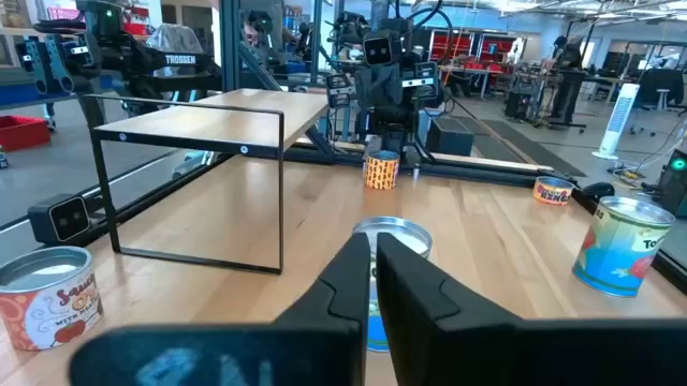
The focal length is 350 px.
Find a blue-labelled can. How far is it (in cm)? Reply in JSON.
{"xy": [630, 225], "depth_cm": 36.9}
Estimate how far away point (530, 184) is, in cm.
72.3
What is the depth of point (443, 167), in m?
0.760
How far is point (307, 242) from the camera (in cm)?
45.9
